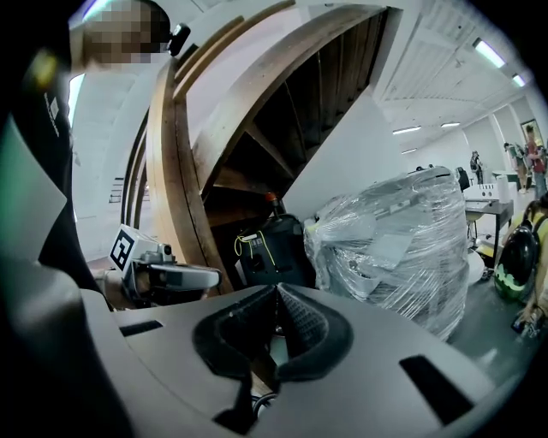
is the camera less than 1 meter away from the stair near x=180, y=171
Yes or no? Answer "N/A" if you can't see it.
yes
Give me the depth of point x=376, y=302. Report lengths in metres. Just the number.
0.308
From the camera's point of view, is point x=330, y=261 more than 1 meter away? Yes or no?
no
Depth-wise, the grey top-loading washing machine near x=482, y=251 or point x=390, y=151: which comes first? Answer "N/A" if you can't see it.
N/A
